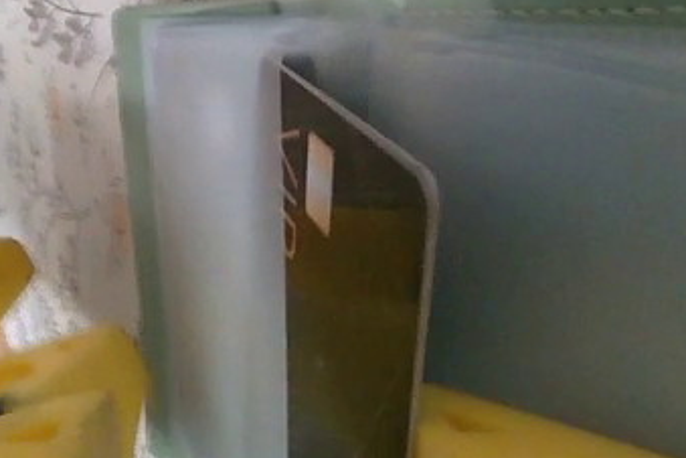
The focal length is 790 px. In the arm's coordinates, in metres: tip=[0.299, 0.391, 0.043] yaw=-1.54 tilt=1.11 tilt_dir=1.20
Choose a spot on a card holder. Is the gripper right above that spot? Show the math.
Card holder: pixel (644, 223)
Spot straight below the gripper: (309, 407)
Error right in the image ≈ 0.033 m
Error up in the image ≈ 0.027 m
Image right, in the arm's axes = (cos(yaw), sin(yaw)) = (cos(-1.54), sin(-1.54)) = (0.031, -1.000)
Image up, in the arm's axes = (-sin(yaw), cos(yaw)) = (1.000, 0.031)
Move = error right × image right + error up × image up = 0.033 × (0.031, -1.000) + 0.027 × (1.000, 0.031) = (0.028, -0.032) m
Target = tip + move = (0.299, 0.391) + (0.028, -0.032) = (0.327, 0.359) m
Distance to move = √(0.028² + (-0.032)²) = 0.043 m
Lined up (within 0.02 m)? 0.043 ≥ 0.02, so no
